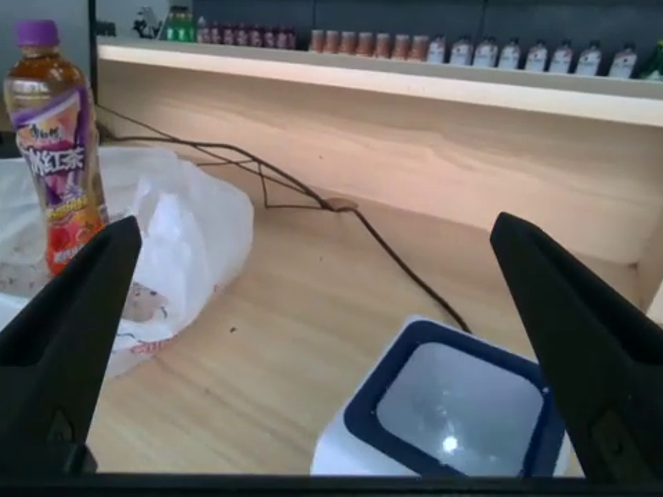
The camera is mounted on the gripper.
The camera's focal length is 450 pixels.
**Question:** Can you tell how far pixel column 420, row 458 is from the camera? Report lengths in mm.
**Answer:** 205 millimetres

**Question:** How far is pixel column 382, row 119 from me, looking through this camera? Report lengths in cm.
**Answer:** 56.0 centimetres

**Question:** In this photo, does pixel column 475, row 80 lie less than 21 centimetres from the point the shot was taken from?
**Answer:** Nope

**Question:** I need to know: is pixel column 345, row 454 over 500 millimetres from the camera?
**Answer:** Nope

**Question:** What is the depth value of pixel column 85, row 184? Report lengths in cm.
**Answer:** 36.9 centimetres

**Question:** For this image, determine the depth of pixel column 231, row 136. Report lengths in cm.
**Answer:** 67.6 centimetres

